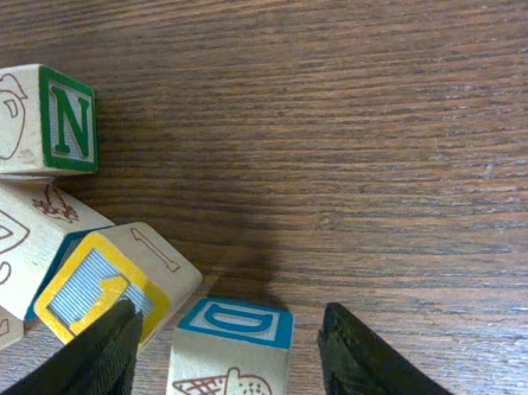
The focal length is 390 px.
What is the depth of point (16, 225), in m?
0.107
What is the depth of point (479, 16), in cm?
11.3
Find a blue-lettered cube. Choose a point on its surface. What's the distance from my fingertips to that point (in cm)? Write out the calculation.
Where the fingertips would meet: at (227, 321), depth ≈ 9.5 cm
Blue-lettered cube: at (233, 336), depth ≈ 9.6 cm
Forward = object depth − fingertip depth = 9.6 − 9.5 = 0.1 cm
Right of the fingertips ≈ 0.2 cm
Down from the fingertips ≈ 0.4 cm
Total distance = √(forward² + right² + down²) = √(0.1² + 0.2² + 0.4²) = 0.5 cm
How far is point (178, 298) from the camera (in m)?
0.104
